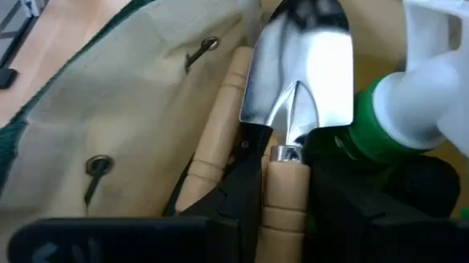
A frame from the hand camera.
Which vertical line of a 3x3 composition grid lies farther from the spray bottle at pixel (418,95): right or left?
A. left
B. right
A
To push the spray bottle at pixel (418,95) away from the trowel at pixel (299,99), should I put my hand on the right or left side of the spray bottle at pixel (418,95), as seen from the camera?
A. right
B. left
B
